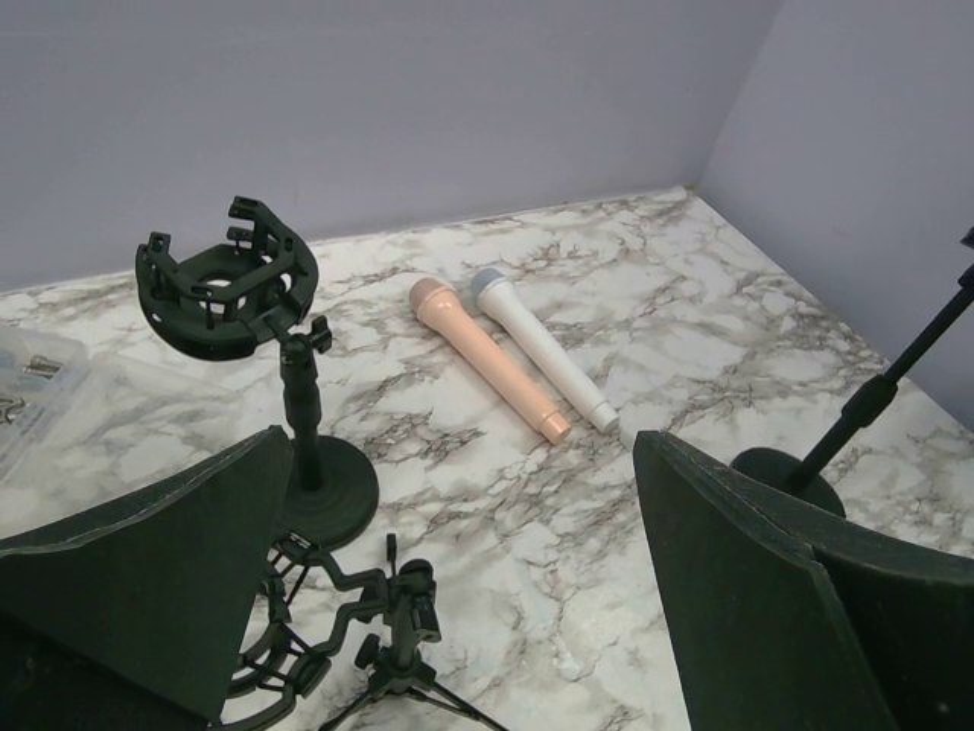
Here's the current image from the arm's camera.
the tripod stand at pixel (401, 673) along-axis distance ahead of gripper ... 1 centimeter.
the tripod stand at pixel (401, 673) lateral position vs fingertips ... Left 5 centimeters.
